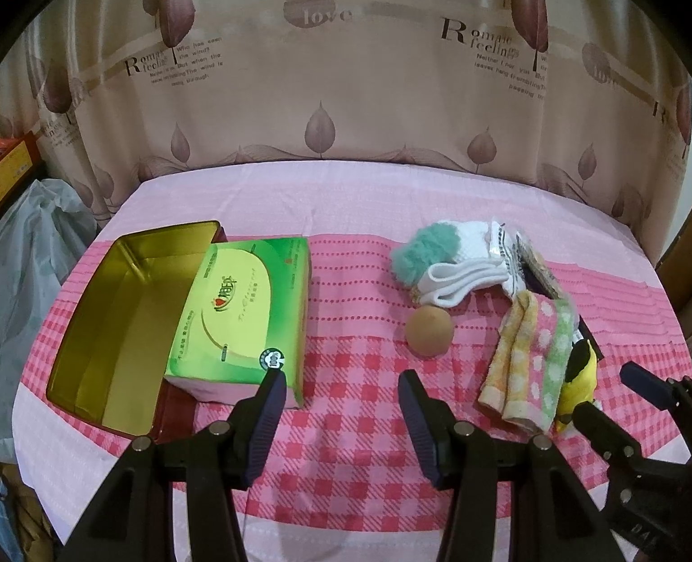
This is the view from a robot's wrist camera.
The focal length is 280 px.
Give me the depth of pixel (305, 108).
Approx. 39.0cm
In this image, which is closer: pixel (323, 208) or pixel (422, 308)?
Pixel (422, 308)
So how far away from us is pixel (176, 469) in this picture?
Approx. 5.6cm
